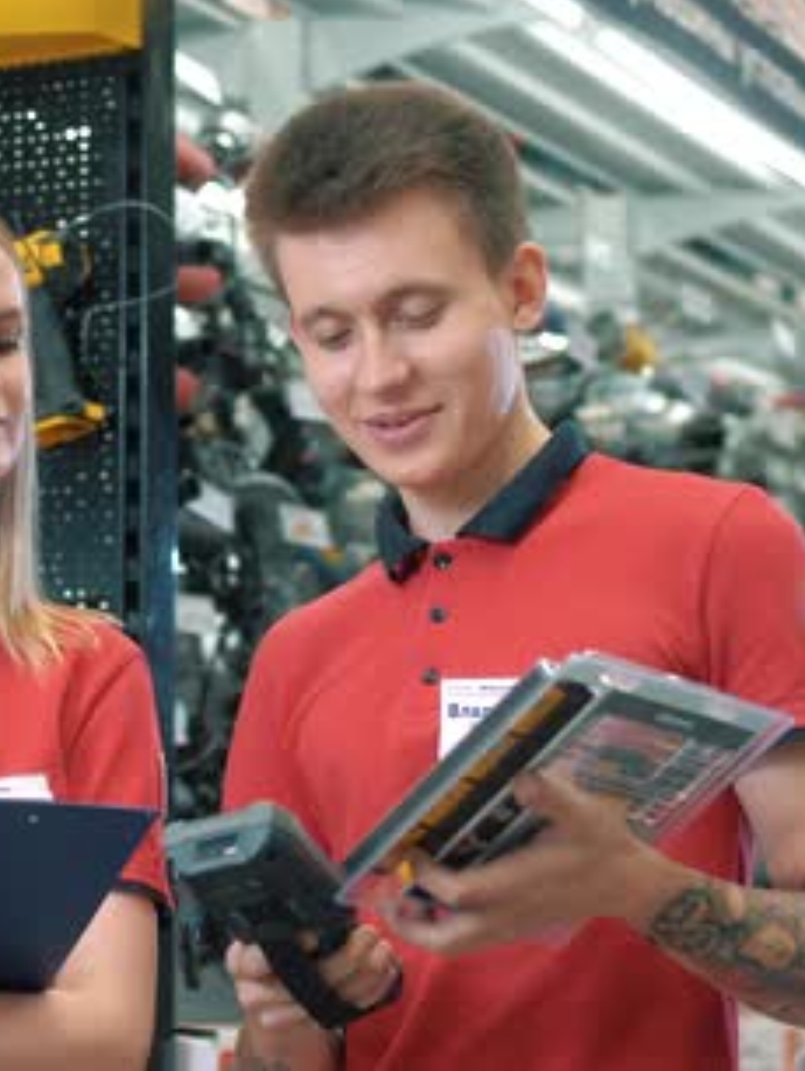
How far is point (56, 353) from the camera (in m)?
3.357
